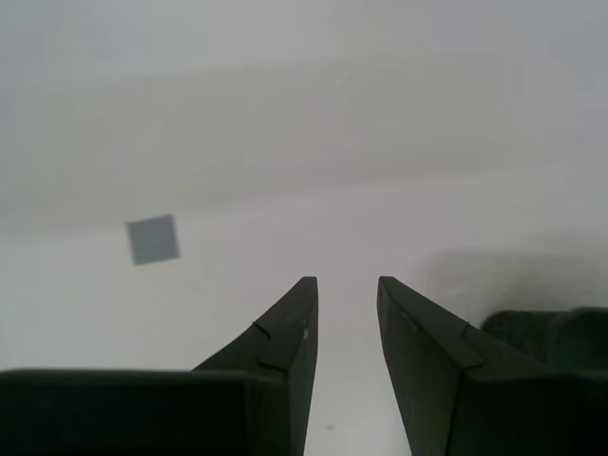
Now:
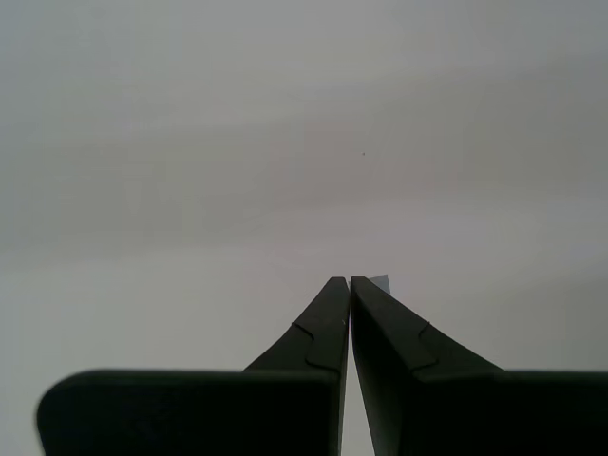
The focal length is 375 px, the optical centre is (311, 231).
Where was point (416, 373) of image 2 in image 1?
on the gripper
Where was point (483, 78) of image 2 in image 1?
out of view
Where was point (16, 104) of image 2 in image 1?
out of view
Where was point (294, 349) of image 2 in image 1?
on the gripper
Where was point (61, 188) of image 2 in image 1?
out of view
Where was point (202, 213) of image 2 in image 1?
out of view
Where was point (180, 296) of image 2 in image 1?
out of view
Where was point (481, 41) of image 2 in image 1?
out of view
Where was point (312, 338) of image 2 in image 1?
on the gripper
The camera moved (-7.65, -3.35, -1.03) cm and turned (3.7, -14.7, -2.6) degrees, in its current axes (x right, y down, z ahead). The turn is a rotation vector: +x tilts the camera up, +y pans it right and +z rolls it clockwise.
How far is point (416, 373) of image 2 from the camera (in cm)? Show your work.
Match in image 1: it moves with the camera, so can't triangulate
Estimated depth ≈ 5.6 cm
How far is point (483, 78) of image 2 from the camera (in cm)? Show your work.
Match in image 1: out of view, so can't triangulate
Estimated depth ≈ 22.9 cm
